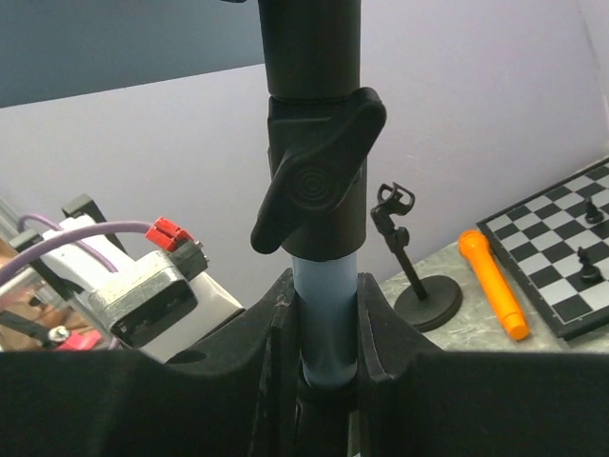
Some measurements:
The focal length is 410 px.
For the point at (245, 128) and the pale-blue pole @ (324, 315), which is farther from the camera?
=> The point at (245, 128).
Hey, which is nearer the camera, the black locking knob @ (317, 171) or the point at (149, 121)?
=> The black locking knob @ (317, 171).
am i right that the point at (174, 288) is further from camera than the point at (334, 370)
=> Yes.
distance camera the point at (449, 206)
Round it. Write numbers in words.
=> Seventy-seven centimetres.
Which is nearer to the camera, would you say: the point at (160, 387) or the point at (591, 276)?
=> The point at (160, 387).
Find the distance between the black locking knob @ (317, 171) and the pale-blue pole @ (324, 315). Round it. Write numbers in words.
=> Four centimetres.
